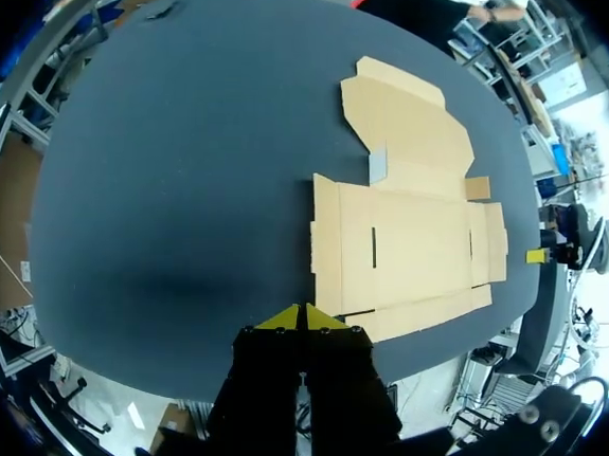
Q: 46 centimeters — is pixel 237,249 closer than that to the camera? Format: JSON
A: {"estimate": true}
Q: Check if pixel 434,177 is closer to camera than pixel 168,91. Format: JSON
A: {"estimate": false}
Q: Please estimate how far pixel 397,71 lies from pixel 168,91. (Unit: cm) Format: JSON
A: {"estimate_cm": 34.5}
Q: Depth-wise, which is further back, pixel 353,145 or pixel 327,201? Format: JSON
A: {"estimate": "pixel 353,145"}
